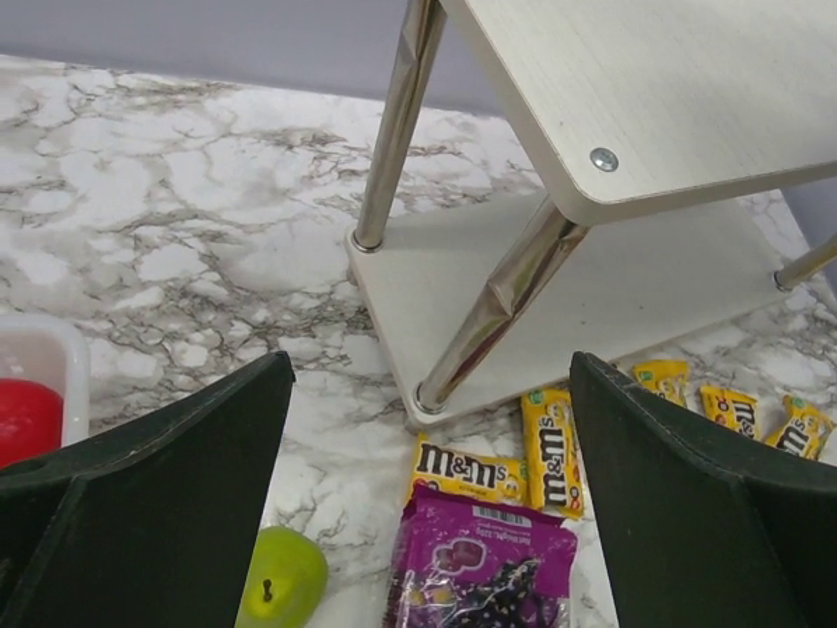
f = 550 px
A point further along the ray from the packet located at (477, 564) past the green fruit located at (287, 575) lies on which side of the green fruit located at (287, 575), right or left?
left
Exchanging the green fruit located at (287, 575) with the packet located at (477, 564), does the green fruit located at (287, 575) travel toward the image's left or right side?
right
